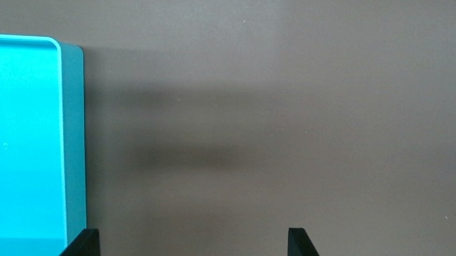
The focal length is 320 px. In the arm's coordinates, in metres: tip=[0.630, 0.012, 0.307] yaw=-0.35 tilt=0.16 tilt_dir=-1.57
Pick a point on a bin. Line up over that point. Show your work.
Bin: at (72, 133)
Going straight down, the gripper lands at: (195, 104)
Gap right in the image: about -0.157 m
Gap up in the image: about -0.019 m
Image right, in the arm's axes = (cos(yaw), sin(yaw)) = (cos(-0.35), sin(-0.35)) = (0.939, -0.343)
Image up, in the arm's axes = (-sin(yaw), cos(yaw)) = (0.343, 0.939)
Move = gap right * image right + gap up * image up = -0.157 * (0.939, -0.343) + (-0.019) * (0.343, 0.939) = (-0.154, 0.036) m
Target = tip + move = (0.630, 0.012) + (-0.154, 0.036) = (0.476, 0.048) m
Distance to move = sqrt((-0.154)^2 + 0.036^2) = 0.158 m
Lined up already (within 0.02 m)? 0.158 >= 0.02, so no
